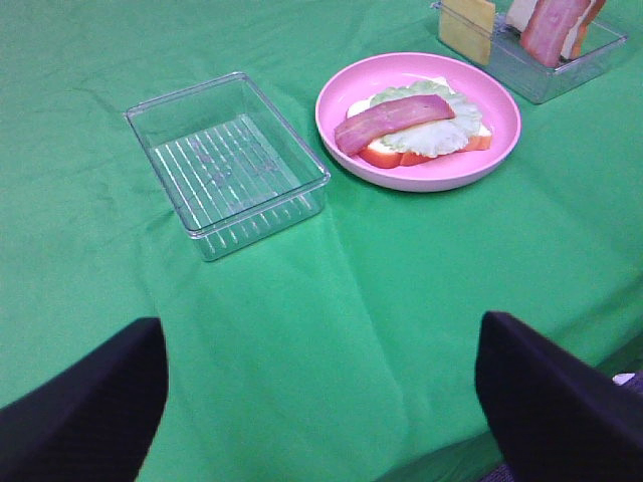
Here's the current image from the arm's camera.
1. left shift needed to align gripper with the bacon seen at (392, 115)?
no
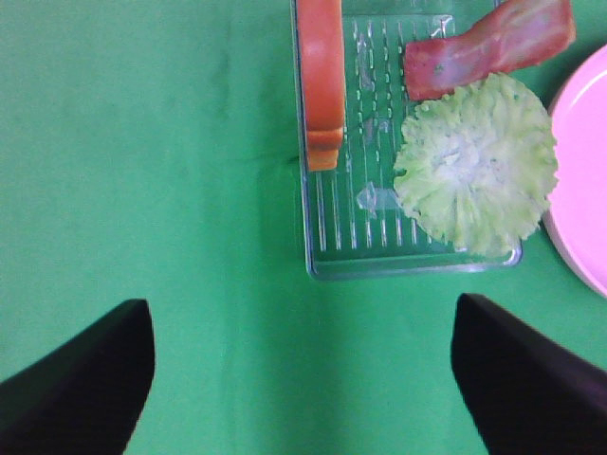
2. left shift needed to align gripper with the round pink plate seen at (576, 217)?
no
